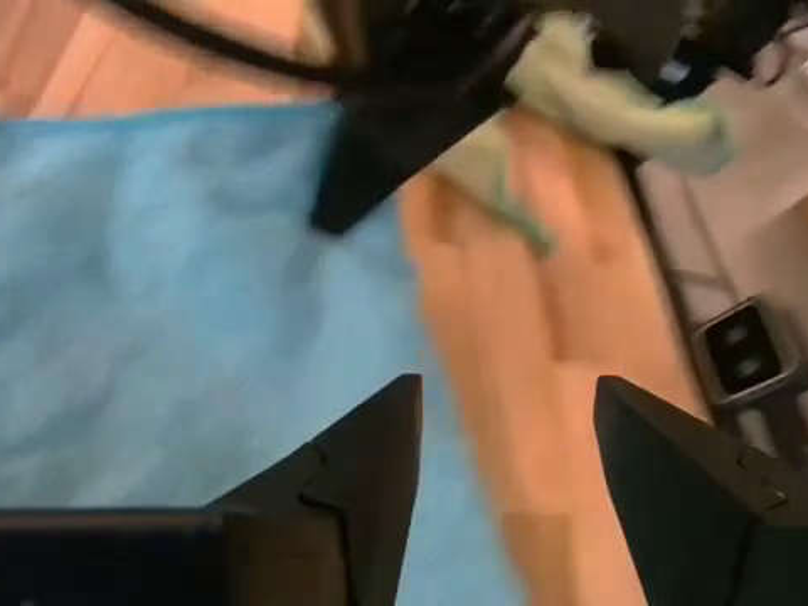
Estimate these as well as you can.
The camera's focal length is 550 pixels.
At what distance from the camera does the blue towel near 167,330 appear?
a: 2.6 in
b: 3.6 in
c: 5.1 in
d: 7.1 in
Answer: d: 7.1 in
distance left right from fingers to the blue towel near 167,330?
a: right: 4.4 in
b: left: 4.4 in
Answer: b: left: 4.4 in
